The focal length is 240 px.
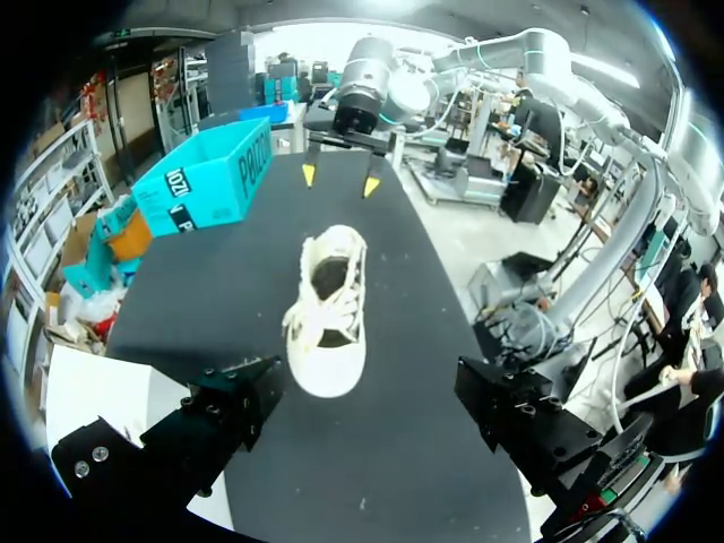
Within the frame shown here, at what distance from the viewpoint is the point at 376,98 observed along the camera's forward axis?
33.5 cm

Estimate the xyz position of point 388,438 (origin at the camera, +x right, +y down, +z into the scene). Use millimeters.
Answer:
(25, 191, 240)

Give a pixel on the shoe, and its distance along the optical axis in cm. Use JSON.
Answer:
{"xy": [328, 317], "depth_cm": 25.6}

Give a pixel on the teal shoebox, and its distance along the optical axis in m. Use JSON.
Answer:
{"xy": [209, 175], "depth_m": 0.367}

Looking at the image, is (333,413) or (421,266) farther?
(421,266)

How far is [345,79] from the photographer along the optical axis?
33.2cm

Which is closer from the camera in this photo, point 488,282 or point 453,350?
point 453,350

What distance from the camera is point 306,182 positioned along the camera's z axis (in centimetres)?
59.6

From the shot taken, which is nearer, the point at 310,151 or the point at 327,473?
the point at 327,473

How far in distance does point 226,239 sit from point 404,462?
1.634 ft

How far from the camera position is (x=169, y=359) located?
25.7 cm

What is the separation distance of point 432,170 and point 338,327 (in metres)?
2.47

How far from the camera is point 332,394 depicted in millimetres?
257

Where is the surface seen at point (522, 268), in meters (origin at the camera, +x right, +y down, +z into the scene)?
(0.755, -0.048, 1.001)

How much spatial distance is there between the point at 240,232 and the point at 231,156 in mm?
162

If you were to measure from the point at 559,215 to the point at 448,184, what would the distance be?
174.0 centimetres

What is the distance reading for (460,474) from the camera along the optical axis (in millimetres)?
206

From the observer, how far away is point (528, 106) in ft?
4.65

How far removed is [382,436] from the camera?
24.1cm
